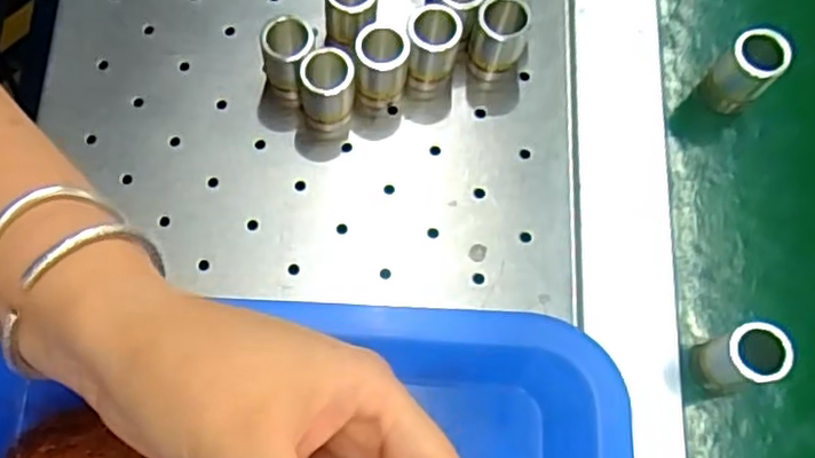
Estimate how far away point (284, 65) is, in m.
0.302
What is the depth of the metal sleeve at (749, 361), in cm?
27.6
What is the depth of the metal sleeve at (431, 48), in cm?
31.0
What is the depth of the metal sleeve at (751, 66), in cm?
30.7
